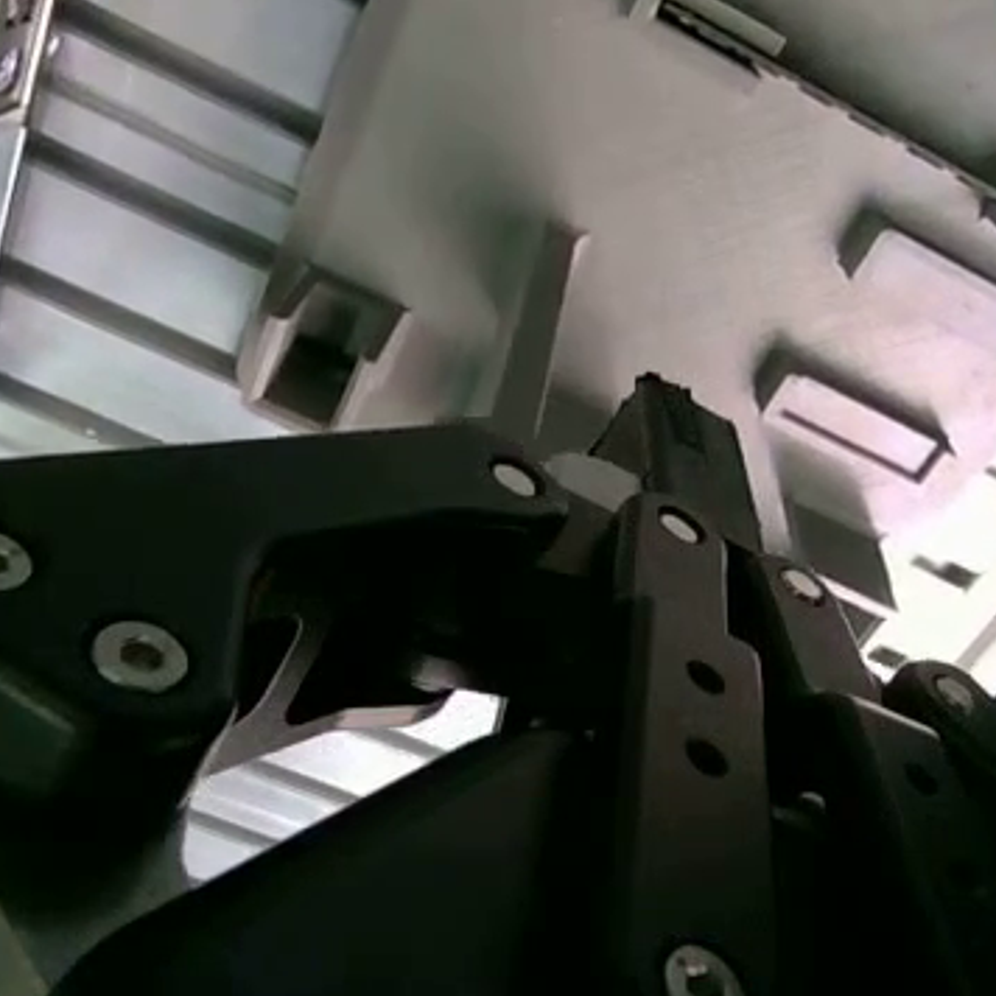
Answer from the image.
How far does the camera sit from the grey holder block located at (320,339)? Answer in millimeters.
317 mm
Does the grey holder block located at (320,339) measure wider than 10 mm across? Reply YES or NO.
YES
